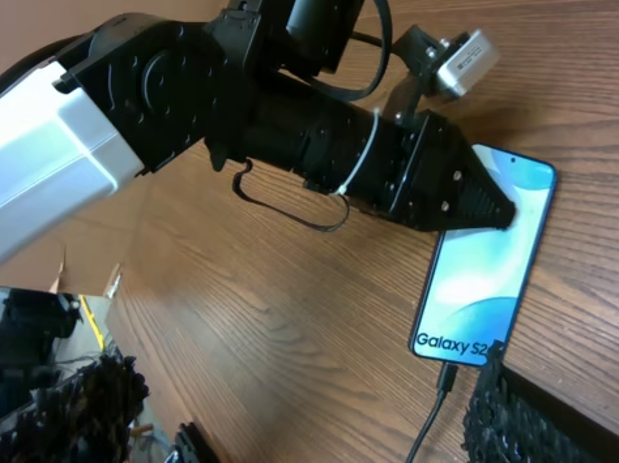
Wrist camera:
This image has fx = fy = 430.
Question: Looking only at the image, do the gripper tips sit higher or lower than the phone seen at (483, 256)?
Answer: In the image, the gripper tips appear lower than the phone seen at (483, 256).

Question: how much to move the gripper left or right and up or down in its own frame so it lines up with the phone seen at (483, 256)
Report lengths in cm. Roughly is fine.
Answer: The gripper should go 13 cm to the right and 8 cm down.

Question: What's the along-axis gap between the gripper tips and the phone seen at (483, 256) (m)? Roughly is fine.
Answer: About 0.20 m, forward only.

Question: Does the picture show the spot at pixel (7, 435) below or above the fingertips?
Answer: In the picture, the spot at pixel (7, 435) is below the fingertips.

